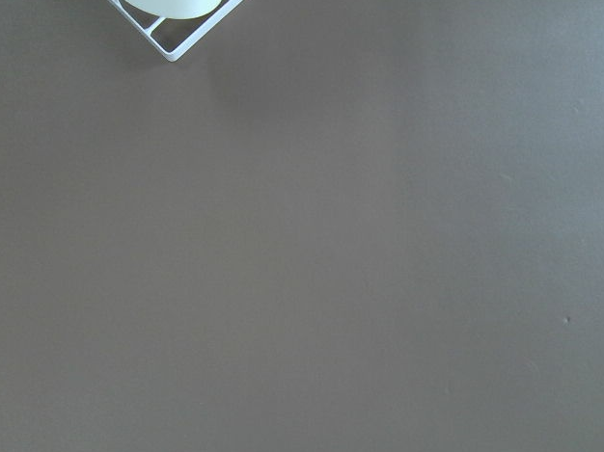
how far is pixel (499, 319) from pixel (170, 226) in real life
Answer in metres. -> 0.285m
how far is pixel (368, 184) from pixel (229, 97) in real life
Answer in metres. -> 0.133m
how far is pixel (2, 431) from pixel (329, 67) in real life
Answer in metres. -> 0.379m
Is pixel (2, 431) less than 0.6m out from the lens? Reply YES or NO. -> YES
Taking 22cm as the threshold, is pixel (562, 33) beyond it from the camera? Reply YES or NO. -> YES
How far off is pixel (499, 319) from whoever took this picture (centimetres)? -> 38.4cm
